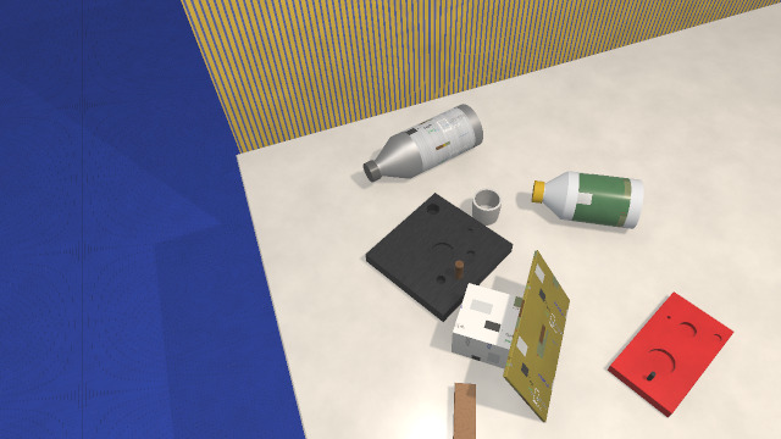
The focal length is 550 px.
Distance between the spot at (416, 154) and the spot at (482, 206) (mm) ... 119
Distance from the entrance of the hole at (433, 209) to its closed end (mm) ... 14
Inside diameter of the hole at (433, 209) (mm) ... 19
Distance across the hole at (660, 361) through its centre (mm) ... 31
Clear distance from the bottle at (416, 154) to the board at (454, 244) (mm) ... 40
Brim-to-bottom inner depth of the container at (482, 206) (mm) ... 32
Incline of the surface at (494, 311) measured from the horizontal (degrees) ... 0
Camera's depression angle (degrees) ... 52
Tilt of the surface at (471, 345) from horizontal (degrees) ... 90
